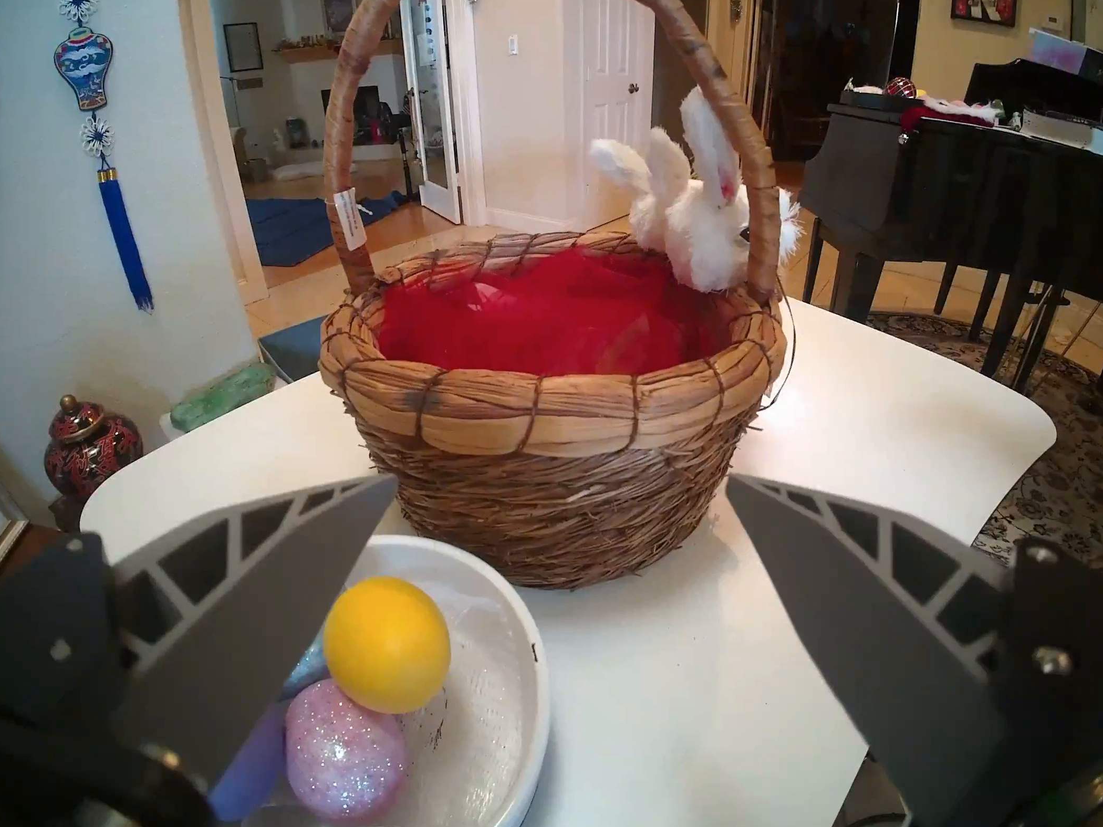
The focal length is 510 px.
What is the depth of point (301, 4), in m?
4.252
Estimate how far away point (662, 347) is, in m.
0.267
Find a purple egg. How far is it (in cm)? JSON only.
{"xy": [245, 784], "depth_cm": 11.7}
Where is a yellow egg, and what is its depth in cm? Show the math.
Location: (385, 636)
Edges: (386, 576), (386, 713)
Apparent size = 713 - 576 = 137 px
True size ≈ 4.3 cm
Distance = focal length * true size / apparent size = 510 * 4.3 / 137 = 16.0 cm
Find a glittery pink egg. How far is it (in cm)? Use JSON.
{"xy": [343, 749], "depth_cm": 13.8}
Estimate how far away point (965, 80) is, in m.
2.323
